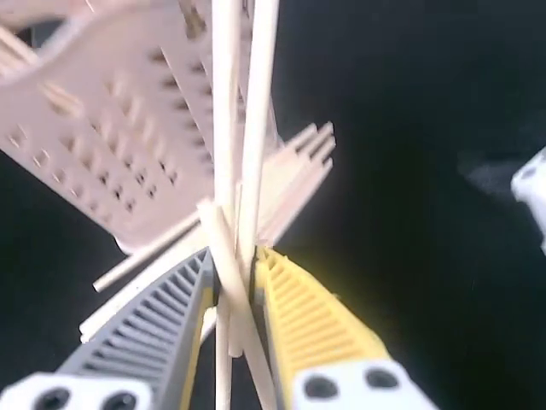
The surface at (150, 308) from the surface at (423, 197), distance?
248 mm

Is the surface at (200, 256) more distant from the camera than 50 mm? Write 1 for yes and 0 for no.
1

Depth estimate for the surface at (532, 318), please.
234 mm

So how far is the surface at (532, 318) from the surface at (66, 218)?
361 mm

The surface at (293, 257) — depth?
284 mm

Need the farther of the surface at (150, 308) and the surface at (66, 218) from the camera.
the surface at (66, 218)

Measure the straight-line distance from the surface at (139, 324) to the surface at (293, 257).
200 mm

